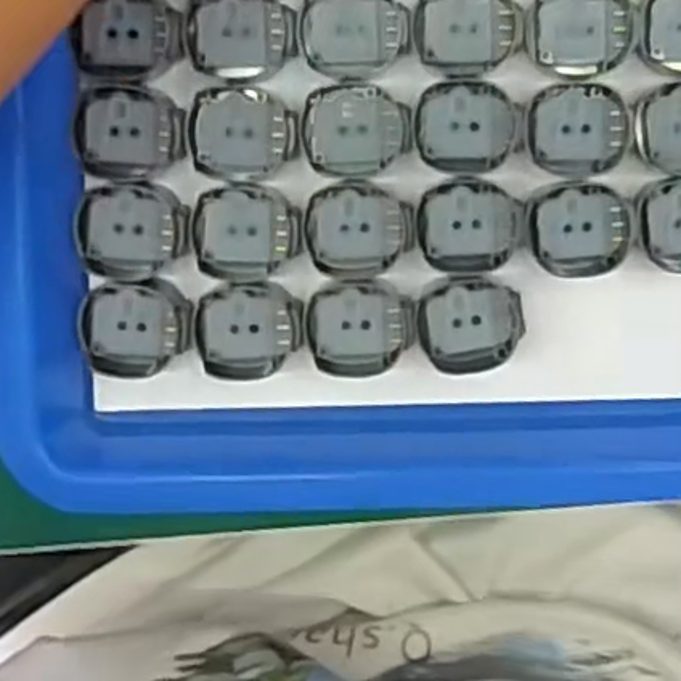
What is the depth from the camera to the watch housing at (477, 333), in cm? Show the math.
Opposite edges: (418, 325), (524, 325)
Physical span parallel to the image plane ~ 2.8 cm
Span in pixels = 524 - 418 = 106 px
Focal length ~ 980 px
Depth = focal length * physical span / span in pixels = 980 * 2.8 / 106 = 25.9 cm
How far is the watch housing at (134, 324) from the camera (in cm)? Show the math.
Opposite edges: (80, 330), (187, 330)
Physical span parallel to the image plane ~ 2.8 cm
Span in pixels = 187 - 80 = 107 px
Depth = focal length * physical span / span in pixels = 980 * 2.8 / 107 = 25.6 cm
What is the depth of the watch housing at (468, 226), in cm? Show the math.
Opposite edges: (417, 226), (519, 226)
Physical span parallel to the image plane ~ 2.7 cm
Span in pixels = 519 - 417 = 102 px
Depth = focal length * physical span / span in pixels = 980 * 2.7 / 102 = 25.9 cm
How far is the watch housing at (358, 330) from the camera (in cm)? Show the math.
Opposite edges: (306, 329), (409, 329)
Physical span parallel to the image plane ~ 2.7 cm
Span in pixels = 409 - 306 = 103 px
Depth = focal length * physical span / span in pixels = 980 * 2.7 / 103 = 25.7 cm
